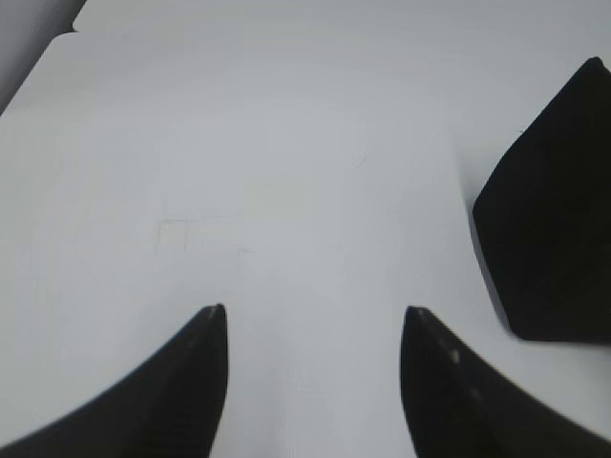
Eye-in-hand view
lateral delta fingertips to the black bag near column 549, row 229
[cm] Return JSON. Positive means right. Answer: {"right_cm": 14.5}
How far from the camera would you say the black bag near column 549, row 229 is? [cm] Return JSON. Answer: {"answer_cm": 29.1}
